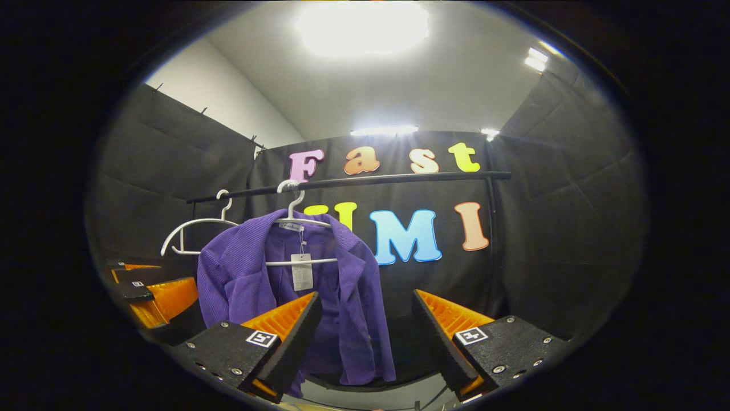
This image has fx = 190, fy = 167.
### how far away is the spot at x=368, y=97 from the camera in this shot
From the look of it, the spot at x=368, y=97 is 2.02 meters from the camera.

### Can you tell how far the spot at x=436, y=106 is from the camera?
The estimated depth of the spot at x=436, y=106 from the camera is 2.07 meters.

### Which is at less depth: the spot at x=322, y=167 or the spot at x=314, y=247?
Of the spot at x=322, y=167 and the spot at x=314, y=247, the shallower in depth is the spot at x=314, y=247.

### What is the true 3D distance from the spot at x=322, y=167 to the spot at x=314, y=247?
From the spot at x=322, y=167 to the spot at x=314, y=247 it is 0.88 meters.

